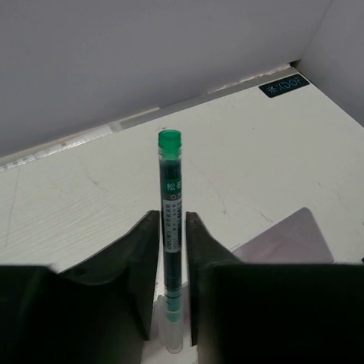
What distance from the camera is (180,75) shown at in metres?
0.463

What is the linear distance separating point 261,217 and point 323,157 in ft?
0.529

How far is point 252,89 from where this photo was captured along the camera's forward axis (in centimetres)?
52.8

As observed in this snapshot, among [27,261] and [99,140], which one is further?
[99,140]

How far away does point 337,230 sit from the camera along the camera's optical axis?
0.388 metres

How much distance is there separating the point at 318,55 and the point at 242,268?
26.31 inches

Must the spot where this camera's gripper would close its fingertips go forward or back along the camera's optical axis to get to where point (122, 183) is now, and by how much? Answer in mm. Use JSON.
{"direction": "forward", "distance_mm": 233}

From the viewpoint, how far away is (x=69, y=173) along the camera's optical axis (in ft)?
1.244

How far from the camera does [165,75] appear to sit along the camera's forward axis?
446 mm

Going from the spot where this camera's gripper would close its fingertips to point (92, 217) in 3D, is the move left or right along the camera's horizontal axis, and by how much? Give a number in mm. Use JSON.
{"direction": "left", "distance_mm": 101}

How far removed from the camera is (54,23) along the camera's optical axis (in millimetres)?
301

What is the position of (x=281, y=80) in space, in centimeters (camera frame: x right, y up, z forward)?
(18.8, 19.2, 55.8)

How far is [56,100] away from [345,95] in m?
0.518

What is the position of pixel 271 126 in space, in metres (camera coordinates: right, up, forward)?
(0.144, 0.089, 0.481)

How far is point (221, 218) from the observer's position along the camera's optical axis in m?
0.374

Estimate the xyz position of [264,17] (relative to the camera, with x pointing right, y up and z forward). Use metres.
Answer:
(0.131, 0.258, 0.467)

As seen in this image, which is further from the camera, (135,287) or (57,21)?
(57,21)

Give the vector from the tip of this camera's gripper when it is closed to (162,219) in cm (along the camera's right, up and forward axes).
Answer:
(-0.4, 0.1, -1.6)

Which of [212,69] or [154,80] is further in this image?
[212,69]

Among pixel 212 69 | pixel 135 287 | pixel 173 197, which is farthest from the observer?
pixel 212 69

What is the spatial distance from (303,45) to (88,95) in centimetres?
44.1

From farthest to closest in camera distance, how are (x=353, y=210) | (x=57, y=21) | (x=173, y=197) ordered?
(x=353, y=210)
(x=57, y=21)
(x=173, y=197)

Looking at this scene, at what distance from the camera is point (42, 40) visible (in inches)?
12.09

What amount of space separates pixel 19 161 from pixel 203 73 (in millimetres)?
308

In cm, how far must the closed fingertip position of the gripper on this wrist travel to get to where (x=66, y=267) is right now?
21.5

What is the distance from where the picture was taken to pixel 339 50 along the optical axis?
1.804 feet

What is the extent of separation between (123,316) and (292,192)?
389 mm
